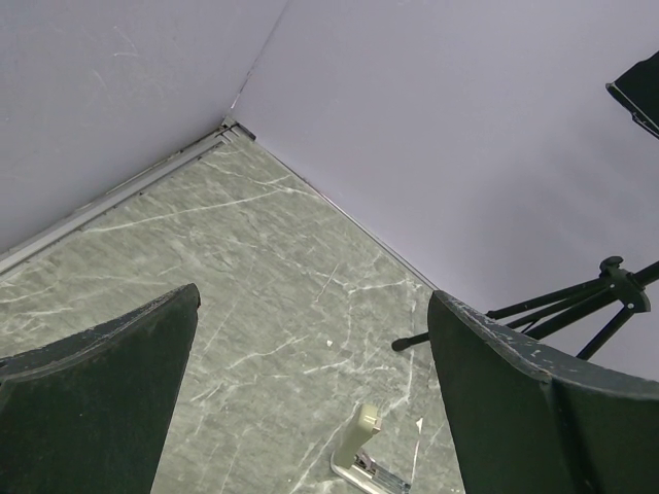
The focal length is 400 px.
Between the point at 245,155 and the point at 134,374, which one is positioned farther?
the point at 245,155

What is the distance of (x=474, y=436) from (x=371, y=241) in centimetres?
68.5

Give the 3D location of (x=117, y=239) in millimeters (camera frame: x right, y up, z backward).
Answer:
(-250, 12, -476)

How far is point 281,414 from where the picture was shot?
1.524 feet

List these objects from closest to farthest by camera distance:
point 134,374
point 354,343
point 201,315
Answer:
point 134,374, point 201,315, point 354,343

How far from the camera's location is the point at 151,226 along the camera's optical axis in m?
0.51

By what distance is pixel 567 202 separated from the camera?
0.66m

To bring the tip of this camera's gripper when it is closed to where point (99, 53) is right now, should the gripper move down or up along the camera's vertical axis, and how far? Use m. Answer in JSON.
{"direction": "up", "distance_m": 0.189}

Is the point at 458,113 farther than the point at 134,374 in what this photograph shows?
Yes

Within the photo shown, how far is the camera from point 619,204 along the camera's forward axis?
2.088 ft

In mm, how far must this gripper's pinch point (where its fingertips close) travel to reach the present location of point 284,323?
408

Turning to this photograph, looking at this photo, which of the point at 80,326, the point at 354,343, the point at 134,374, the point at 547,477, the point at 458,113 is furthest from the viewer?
the point at 458,113

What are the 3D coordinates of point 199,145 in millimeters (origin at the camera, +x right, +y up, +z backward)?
(-217, 175, -677)

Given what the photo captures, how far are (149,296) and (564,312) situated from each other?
0.54 metres

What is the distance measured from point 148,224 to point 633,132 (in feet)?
2.27

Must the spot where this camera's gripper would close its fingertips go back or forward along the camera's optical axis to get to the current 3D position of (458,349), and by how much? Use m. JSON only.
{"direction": "back", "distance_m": 0.036}

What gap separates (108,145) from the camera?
45.7cm

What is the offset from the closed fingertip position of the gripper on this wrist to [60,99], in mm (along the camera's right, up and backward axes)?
(-225, 147, -194)

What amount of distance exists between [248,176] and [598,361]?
764mm

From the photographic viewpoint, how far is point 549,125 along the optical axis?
0.61 metres

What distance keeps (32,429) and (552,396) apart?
0.09 meters

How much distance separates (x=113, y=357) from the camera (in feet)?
0.30

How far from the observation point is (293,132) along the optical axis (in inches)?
29.43

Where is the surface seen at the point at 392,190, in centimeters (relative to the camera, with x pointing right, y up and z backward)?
(12.0, 10.9, -74.8)

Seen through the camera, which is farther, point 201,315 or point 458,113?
point 458,113

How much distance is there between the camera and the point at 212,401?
0.43m

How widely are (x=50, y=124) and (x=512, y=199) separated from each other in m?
0.65
